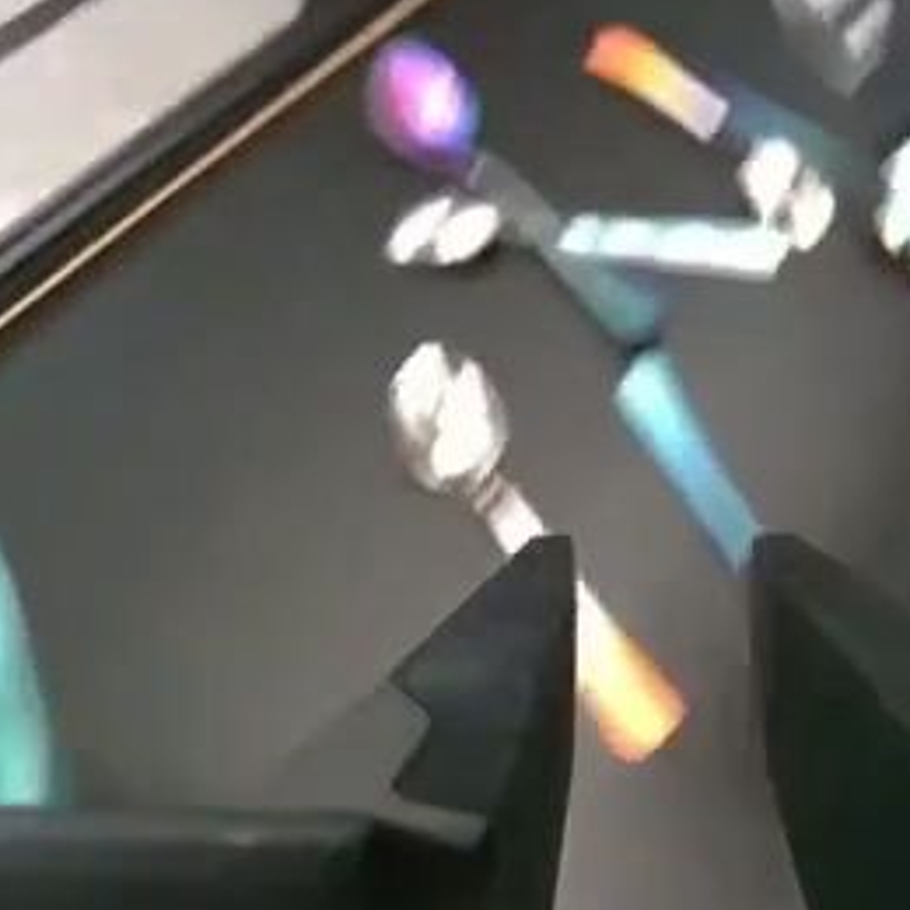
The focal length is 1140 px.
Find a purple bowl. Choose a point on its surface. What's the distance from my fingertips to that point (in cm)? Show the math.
Where the fingertips would meet: pixel (657, 580), depth ≈ 11.0 cm
Purple bowl: pixel (428, 92), depth ≈ 53.4 cm
Forward = object depth − fingertip depth = 53.4 − 11.0 = 42.4 cm
Right of the fingertips ≈ -6.8 cm
Down from the fingertips ≈ -15.5 cm
Total distance = √(forward² + right² + down²) = √(42.4² + (-6.8)² + (-15.5)²) = 45.7 cm
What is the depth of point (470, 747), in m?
0.065
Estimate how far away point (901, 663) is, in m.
0.077
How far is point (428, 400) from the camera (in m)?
0.436
